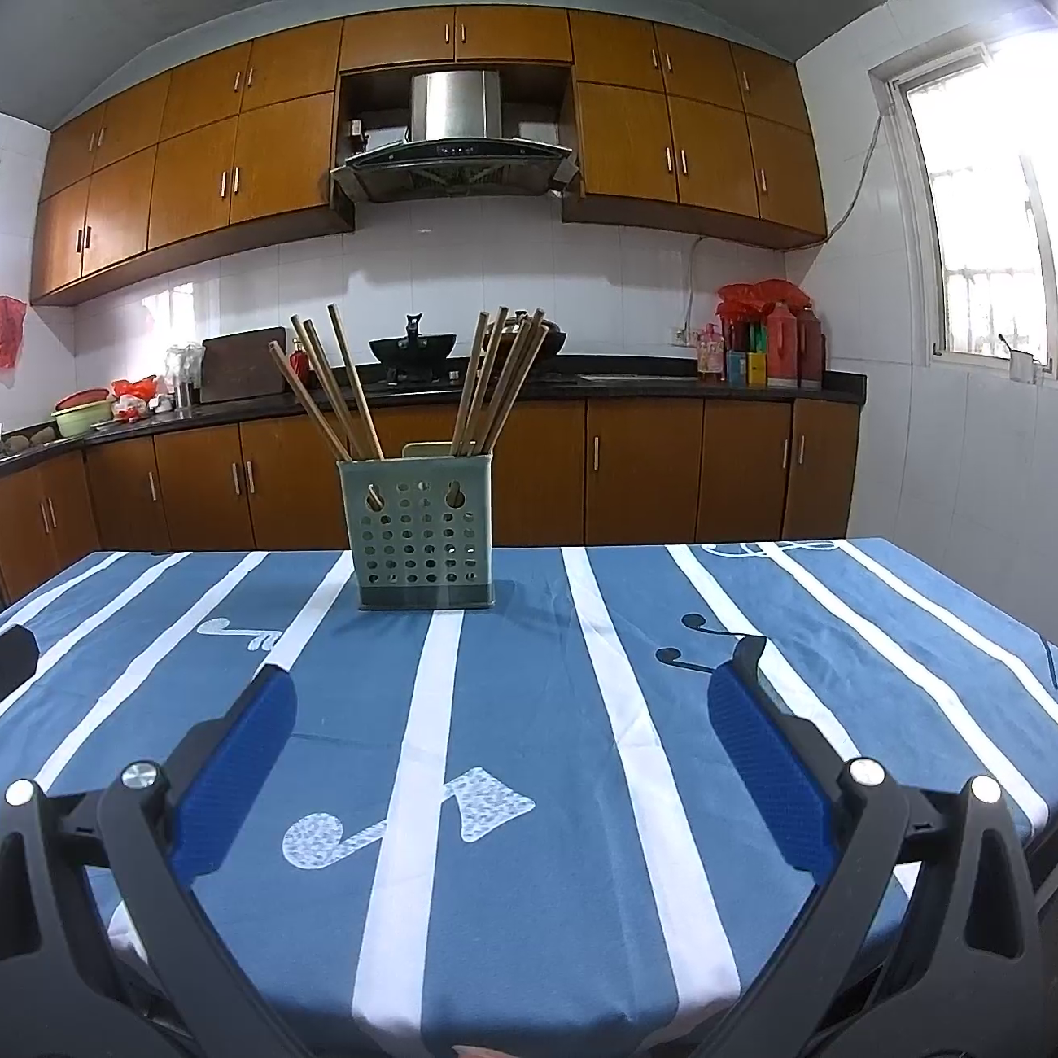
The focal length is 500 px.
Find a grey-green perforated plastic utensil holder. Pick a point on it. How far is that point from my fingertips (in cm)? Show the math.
Where the fingertips would meet: pixel (507, 668), depth ≈ 12.9 cm
Grey-green perforated plastic utensil holder: pixel (421, 534), depth ≈ 42.8 cm
Forward = object depth - fingertip depth = 42.8 - 12.9 = 29.9 cm
Right of the fingertips ≈ -7.1 cm
Down from the fingertips ≈ -3.3 cm
Total distance = √(forward² + right² + down²) = √(29.9² + (-7.1)² + (-3.3)²) = 30.9 cm
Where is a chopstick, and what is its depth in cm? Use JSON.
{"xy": [340, 449], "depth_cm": 40.0}
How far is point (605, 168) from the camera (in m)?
1.43
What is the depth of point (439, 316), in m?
1.91
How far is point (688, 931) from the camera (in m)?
0.15
